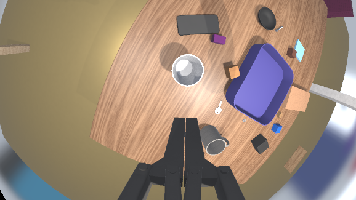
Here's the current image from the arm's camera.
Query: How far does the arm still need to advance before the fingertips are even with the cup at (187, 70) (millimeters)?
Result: 329mm
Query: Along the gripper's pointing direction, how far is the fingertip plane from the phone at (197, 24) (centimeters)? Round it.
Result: 34cm
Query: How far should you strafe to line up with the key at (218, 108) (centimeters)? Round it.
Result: 12cm to the right
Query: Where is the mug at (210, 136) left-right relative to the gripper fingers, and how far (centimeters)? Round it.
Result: 9cm to the right
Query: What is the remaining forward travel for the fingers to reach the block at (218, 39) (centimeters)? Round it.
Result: 33cm
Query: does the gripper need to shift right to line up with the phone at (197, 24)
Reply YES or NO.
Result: YES
